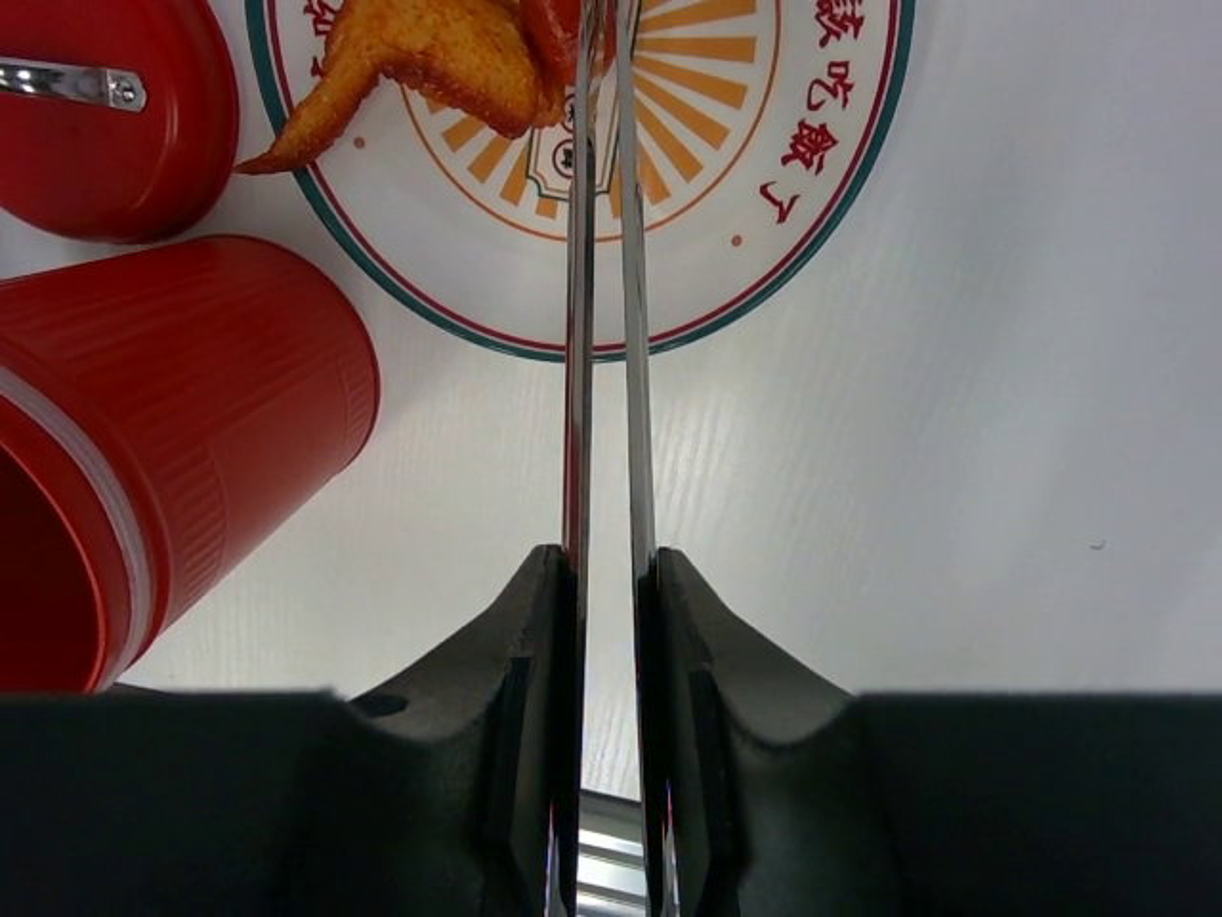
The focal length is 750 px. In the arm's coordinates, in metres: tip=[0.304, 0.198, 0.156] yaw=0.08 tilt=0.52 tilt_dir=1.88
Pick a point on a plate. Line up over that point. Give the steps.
Plate: at (802, 213)
Where the gripper would land: (662, 380)
Error right in the image ~ 0.045 m
Error up in the image ~ 0.062 m
Image right, in the arm's axes = (cos(yaw), sin(yaw)) = (cos(0.08), sin(0.08)) = (0.997, 0.080)
Image up, in the arm's axes = (-sin(yaw), cos(yaw)) = (-0.080, 0.997)
Move = error right * image right + error up * image up = 0.045 * (0.997, 0.080) + 0.062 * (-0.080, 0.997) = (0.040, 0.065) m
Target = tip + move = (0.304, 0.198) + (0.040, 0.065) = (0.344, 0.263) m
Distance to move = sqrt(0.040**2 + 0.065**2) = 0.076 m
Lined up already (within 0.02 m)? 0.076 >= 0.02, so no
